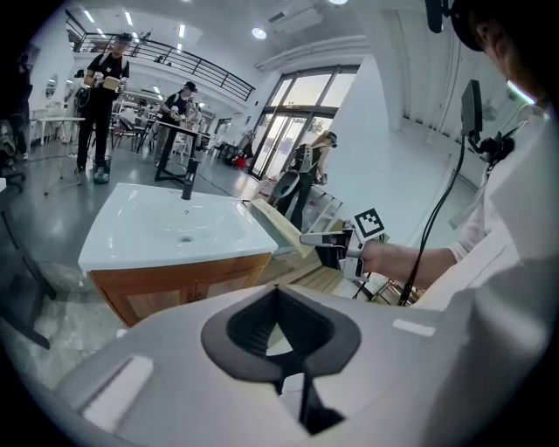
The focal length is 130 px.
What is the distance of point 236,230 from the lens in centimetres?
50.8

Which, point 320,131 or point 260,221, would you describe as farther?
point 320,131

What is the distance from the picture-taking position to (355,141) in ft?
6.59

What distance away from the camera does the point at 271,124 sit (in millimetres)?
3950

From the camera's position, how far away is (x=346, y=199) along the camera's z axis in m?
2.15

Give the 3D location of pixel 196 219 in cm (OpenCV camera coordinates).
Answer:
(-34.4, -1.0, 50.2)

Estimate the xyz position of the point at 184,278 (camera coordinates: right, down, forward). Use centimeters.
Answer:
(-26.7, 16.1, 31.4)

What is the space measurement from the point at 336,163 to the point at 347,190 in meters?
0.57

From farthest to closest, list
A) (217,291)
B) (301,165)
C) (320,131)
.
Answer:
(320,131) > (301,165) > (217,291)

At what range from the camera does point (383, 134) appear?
1.68 metres

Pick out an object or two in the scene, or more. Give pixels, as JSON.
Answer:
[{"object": "sink", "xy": [139, 230]}]

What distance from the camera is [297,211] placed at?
1833 millimetres

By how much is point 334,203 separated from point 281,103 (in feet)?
14.12

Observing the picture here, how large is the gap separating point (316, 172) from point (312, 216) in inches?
26.44

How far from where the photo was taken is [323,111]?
2.74 metres

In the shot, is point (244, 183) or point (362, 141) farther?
point (244, 183)

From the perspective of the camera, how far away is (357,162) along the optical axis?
2.02 meters

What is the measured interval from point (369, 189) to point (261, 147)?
3.76 metres
